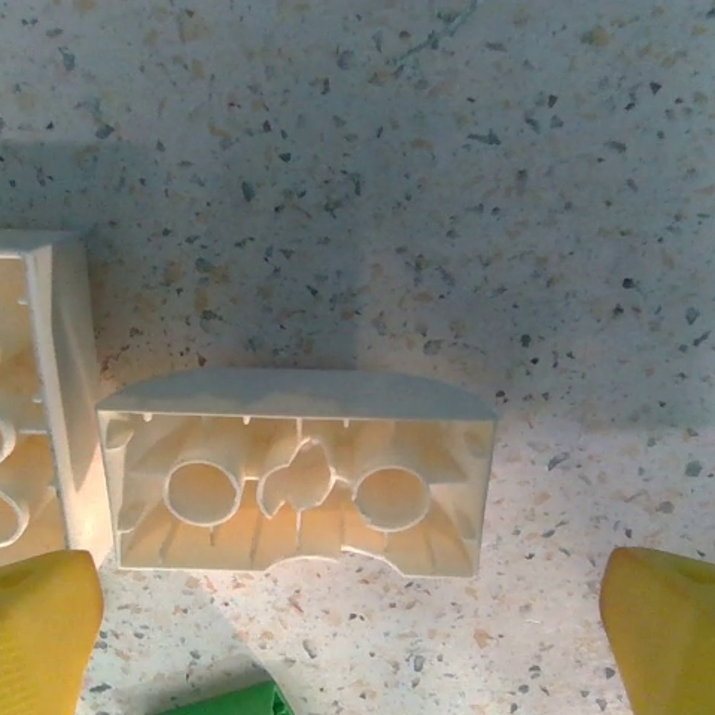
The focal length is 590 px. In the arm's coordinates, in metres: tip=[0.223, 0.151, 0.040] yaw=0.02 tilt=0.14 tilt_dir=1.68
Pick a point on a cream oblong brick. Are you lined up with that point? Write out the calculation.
Cream oblong brick: at (246, 469)
Spot straight below the gripper: (349, 536)
Error right in the picture ≈ -0.018 m
Error up in the picture ≈ 0.013 m
Picture right, in the arm's axes = (cos(yaw), sin(yaw)) = (cos(0.02), sin(0.02)) = (1.000, 0.020)
Picture up, in the arm's axes = (-sin(yaw), cos(yaw)) = (-0.020, 1.000)
Move = error right × picture right + error up × picture up = -0.018 × (1.000, 0.020) + 0.013 × (-0.020, 1.000) = (-0.018, 0.013) m
Target = tip + move = (0.223, 0.151) + (-0.018, 0.013) = (0.205, 0.164) m
Length of the move = √((-0.018)² + 0.013²) = 0.022 m
Lined up (within 0.02 m)? 0.022 ≥ 0.02, so no
